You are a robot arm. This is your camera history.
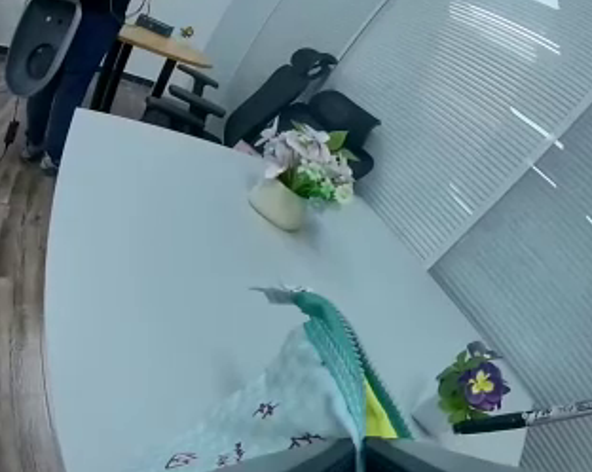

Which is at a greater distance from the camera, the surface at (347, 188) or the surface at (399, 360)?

surface at (347, 188)

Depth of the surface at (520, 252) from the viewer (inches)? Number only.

29

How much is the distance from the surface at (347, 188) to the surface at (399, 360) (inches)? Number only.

13

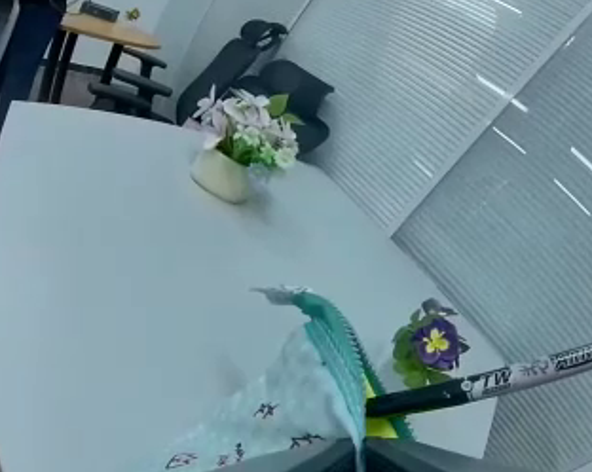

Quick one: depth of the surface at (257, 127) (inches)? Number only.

20

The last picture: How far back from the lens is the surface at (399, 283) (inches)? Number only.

28

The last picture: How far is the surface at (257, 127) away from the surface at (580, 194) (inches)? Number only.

34

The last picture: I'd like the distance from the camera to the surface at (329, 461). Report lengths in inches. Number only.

3

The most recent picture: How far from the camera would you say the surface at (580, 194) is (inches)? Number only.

24

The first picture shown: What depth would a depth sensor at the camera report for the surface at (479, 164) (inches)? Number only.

35

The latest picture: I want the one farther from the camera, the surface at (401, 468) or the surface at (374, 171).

surface at (374, 171)

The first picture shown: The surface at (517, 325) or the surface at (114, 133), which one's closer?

surface at (114, 133)

